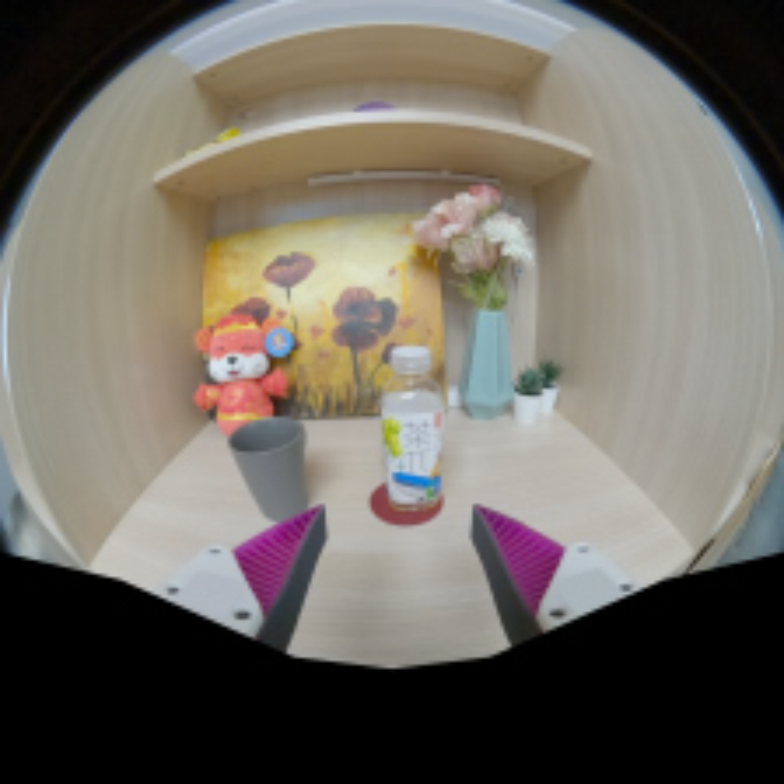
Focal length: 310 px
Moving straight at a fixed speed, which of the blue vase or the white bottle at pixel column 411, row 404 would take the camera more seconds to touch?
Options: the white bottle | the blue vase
the blue vase
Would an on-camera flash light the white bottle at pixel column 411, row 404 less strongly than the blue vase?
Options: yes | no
no
